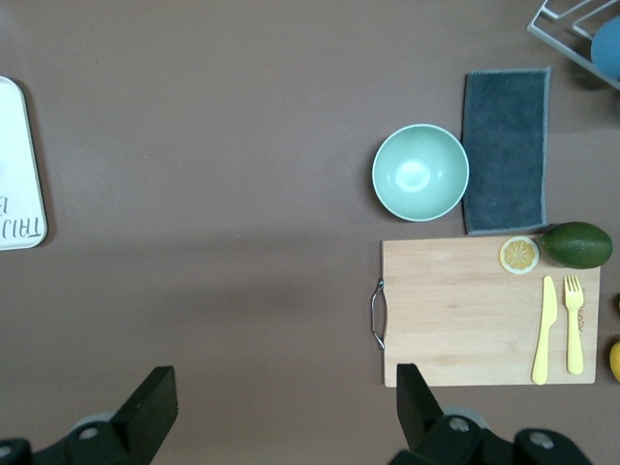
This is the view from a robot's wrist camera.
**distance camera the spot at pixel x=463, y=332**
The camera is 22.9 inches from the spot at pixel x=463, y=332.

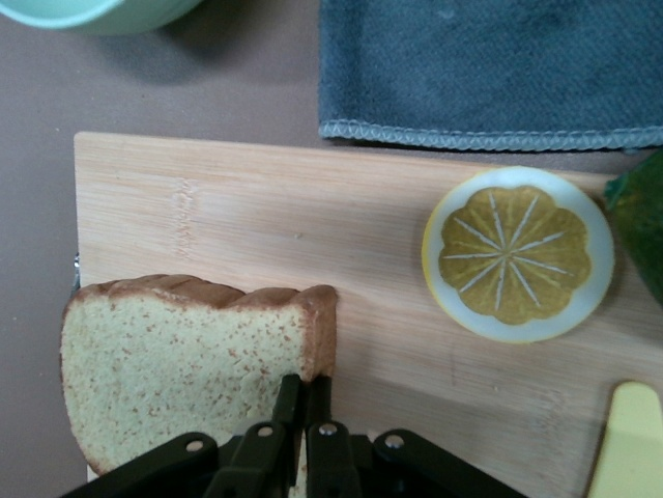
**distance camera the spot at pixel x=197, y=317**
The camera is 6.5 inches from the spot at pixel x=197, y=317.

